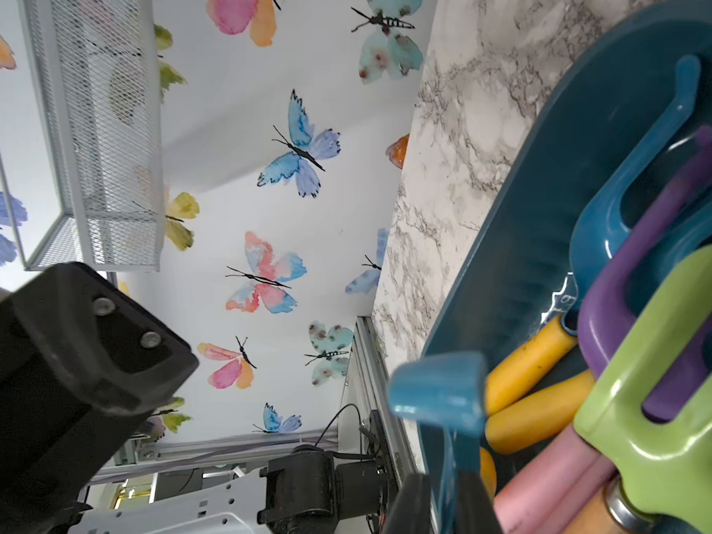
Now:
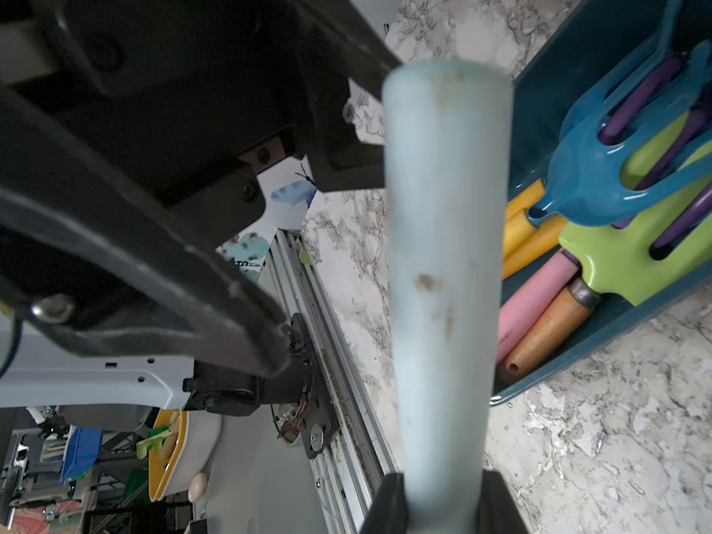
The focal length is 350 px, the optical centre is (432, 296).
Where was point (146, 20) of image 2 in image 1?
moved
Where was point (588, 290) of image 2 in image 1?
[630, 508]
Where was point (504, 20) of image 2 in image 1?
[507, 89]
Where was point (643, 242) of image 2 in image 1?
[705, 453]
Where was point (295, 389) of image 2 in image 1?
[373, 501]
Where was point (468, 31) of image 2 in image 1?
[475, 109]
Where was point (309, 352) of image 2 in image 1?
[384, 456]
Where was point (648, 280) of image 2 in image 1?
out of view
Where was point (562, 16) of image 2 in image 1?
[565, 75]
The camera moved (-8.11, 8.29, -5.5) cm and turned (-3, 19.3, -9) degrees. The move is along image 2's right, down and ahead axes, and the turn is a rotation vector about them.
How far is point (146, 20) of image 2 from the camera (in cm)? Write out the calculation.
Match in image 1: it moved, so can't triangulate
Depth by eye: about 7.5 cm
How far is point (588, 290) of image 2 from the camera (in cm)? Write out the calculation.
Match in image 1: (630, 508)
Lens distortion: small, but non-square pixels can throw off triangulation
Depth by eye: about 21.8 cm
